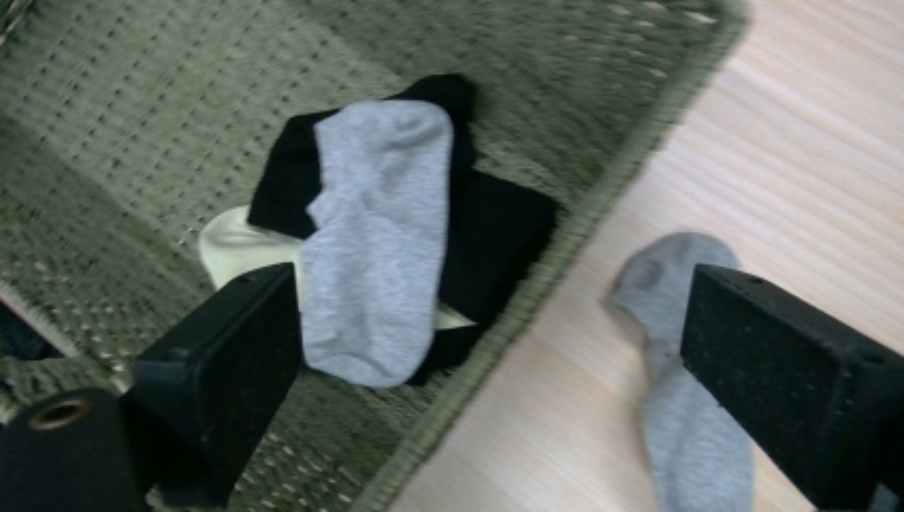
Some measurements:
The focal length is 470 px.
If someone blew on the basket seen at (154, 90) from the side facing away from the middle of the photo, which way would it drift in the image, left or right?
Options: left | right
right
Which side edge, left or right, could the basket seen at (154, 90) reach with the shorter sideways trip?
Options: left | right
left
